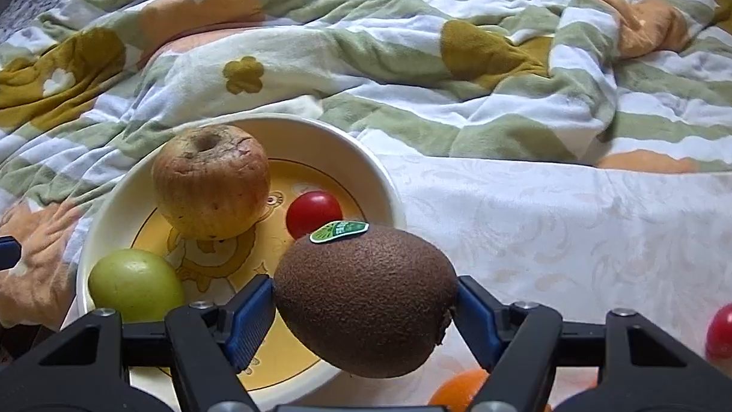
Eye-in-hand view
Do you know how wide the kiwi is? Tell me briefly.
It measures about 0.051 metres.
